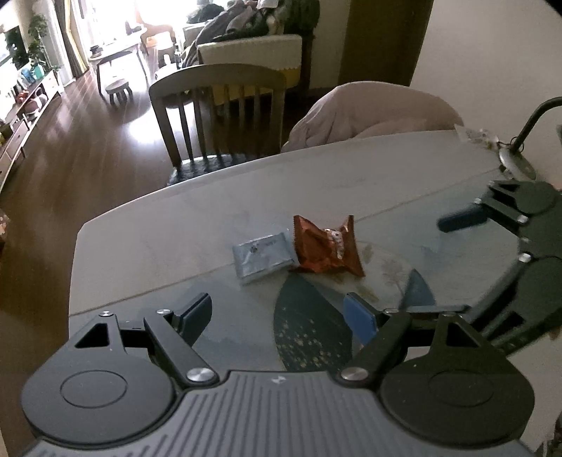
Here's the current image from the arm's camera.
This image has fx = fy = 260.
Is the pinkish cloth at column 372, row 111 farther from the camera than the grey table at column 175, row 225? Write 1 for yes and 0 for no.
1
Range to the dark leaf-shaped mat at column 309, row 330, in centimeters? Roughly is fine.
32 centimetres
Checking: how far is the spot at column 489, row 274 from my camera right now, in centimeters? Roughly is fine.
36 centimetres
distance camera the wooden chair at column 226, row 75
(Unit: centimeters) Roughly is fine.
71 centimetres
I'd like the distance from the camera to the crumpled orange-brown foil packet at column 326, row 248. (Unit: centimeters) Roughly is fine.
34 centimetres
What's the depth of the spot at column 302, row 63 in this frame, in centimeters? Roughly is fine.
167 centimetres
